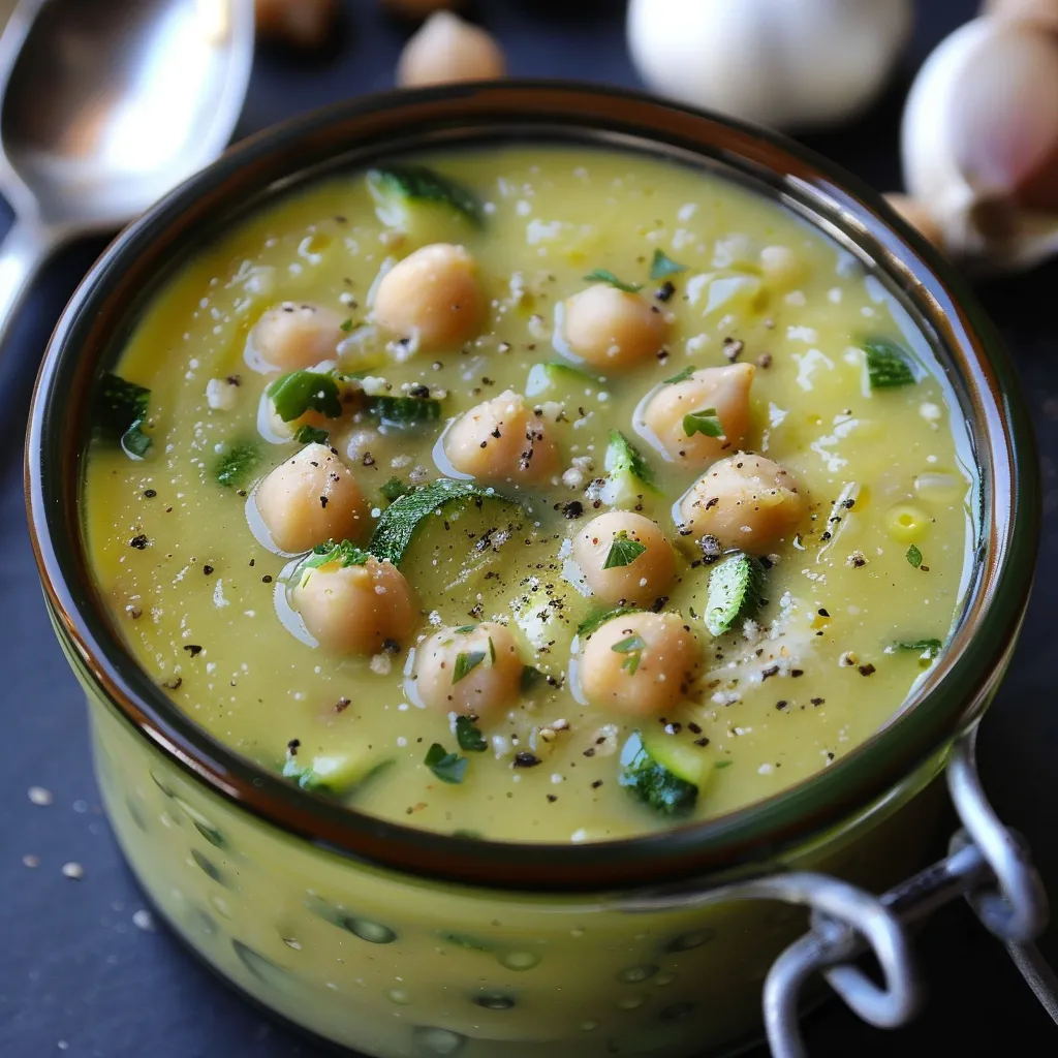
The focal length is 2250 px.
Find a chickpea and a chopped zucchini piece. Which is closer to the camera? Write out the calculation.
Chickpea: at (743, 503), depth ≈ 22.5 cm
Chopped zucchini piece: at (419, 193), depth ≈ 25.4 cm
Depths: 22.5 < 25.4
Closer to the camera: chickpea
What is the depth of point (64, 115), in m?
0.30
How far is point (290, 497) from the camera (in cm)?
22.4
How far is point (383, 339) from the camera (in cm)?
24.4
